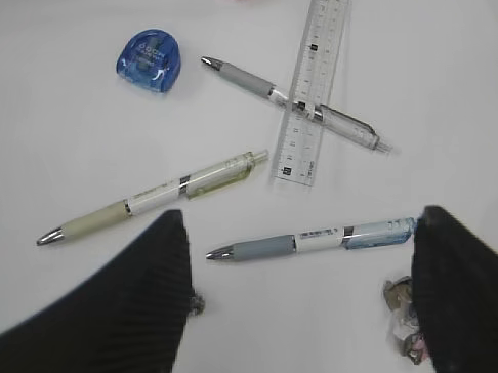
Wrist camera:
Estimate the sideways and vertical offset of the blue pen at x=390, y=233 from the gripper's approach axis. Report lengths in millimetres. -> 63 mm right, 136 mm down
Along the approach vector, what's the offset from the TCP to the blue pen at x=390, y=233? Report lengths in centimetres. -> 17.2 cm
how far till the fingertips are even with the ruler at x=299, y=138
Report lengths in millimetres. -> 216 mm
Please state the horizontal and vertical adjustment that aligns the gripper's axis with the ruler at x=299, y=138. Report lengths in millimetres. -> 3 mm right, 87 mm down
